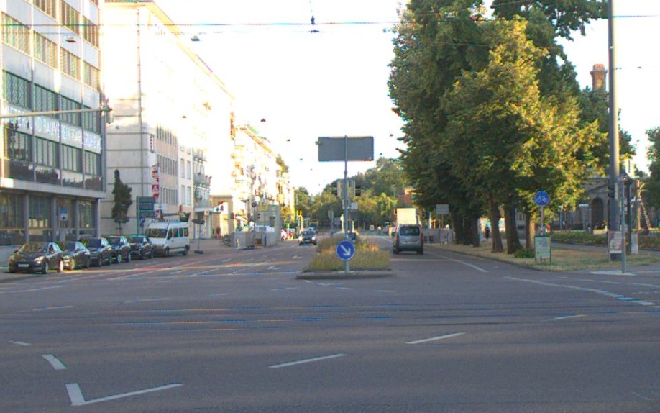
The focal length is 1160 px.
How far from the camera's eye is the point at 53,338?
17054mm

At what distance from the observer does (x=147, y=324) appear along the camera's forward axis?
19.6m

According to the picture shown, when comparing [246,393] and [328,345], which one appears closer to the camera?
[246,393]

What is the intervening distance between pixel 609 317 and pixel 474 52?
4620 cm

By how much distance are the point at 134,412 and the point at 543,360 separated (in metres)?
5.26

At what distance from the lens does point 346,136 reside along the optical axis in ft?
137

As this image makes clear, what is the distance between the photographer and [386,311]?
20.5 m

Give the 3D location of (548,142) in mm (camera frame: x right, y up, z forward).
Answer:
(9862, 2780, 52153)

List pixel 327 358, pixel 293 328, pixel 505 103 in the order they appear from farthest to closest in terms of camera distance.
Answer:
pixel 505 103 → pixel 293 328 → pixel 327 358

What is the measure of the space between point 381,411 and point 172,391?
7.75 ft

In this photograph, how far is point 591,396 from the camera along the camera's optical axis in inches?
420

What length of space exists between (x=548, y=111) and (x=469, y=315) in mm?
36617

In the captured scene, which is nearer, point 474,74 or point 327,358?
point 327,358

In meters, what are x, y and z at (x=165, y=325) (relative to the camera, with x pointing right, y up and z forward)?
(-2.69, -1.86, 19.17)

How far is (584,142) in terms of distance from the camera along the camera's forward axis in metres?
56.3

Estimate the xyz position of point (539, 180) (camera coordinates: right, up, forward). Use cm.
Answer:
(975, 117, 5369)

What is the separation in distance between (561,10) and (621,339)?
50.8m

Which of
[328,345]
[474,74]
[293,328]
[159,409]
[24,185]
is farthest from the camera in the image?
[24,185]

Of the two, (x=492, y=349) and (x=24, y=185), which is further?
(x=24, y=185)

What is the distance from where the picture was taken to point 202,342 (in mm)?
15614

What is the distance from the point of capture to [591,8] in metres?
61.6

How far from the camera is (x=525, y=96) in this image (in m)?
53.5

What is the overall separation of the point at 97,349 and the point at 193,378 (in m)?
3.37
